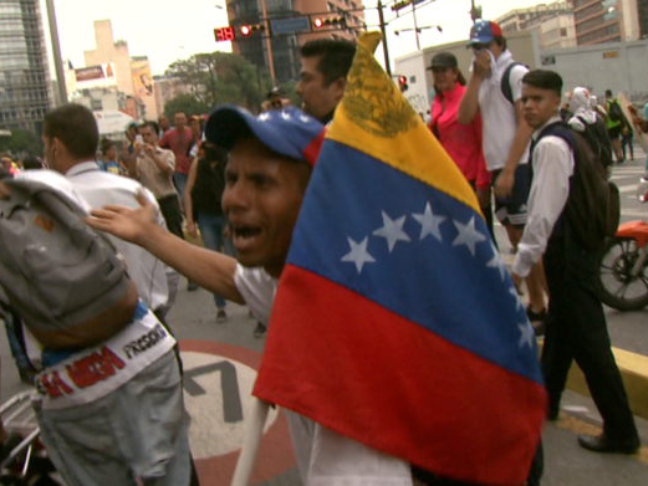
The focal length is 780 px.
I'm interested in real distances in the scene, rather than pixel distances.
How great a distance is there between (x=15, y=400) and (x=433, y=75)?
3812mm

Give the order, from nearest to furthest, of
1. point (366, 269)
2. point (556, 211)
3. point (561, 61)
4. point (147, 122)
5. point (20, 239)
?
1. point (366, 269)
2. point (20, 239)
3. point (556, 211)
4. point (147, 122)
5. point (561, 61)

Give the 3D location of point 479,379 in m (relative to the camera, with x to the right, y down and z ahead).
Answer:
(0.25, 0.22, 1.27)

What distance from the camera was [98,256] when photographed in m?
2.35

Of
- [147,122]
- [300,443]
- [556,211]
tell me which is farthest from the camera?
[147,122]

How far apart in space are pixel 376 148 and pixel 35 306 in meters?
1.41

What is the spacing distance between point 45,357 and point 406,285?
1615 millimetres

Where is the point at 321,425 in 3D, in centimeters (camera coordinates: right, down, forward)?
(0, 29, 122)

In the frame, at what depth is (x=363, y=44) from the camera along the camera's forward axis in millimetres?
1320

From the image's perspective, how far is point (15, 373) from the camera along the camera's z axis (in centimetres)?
657

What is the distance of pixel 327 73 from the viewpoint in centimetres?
343

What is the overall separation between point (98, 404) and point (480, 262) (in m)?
1.56

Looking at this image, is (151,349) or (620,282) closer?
(151,349)

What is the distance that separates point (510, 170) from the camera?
5.12m

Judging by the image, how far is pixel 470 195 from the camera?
4.49 ft

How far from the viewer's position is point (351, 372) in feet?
3.88

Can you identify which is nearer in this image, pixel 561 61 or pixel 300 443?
pixel 300 443

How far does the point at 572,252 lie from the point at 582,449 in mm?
1019

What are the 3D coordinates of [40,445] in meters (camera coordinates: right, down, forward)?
(-0.99, 0.71, 2.74)

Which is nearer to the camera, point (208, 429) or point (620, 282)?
point (208, 429)

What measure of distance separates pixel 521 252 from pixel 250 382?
8.20ft

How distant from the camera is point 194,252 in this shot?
76.3 inches

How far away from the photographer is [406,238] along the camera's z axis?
4.09 ft
